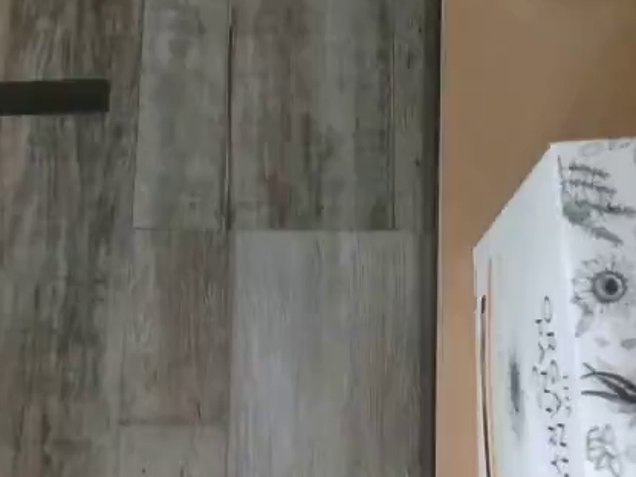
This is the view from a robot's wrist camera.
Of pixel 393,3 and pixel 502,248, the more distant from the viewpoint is pixel 393,3.
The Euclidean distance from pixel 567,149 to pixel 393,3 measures 29.5 centimeters.
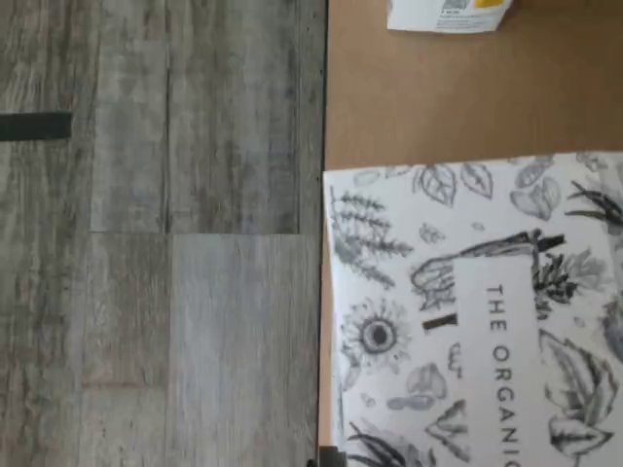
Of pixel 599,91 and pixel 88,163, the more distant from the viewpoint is pixel 88,163.
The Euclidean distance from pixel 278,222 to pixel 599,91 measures 19.8 centimeters.
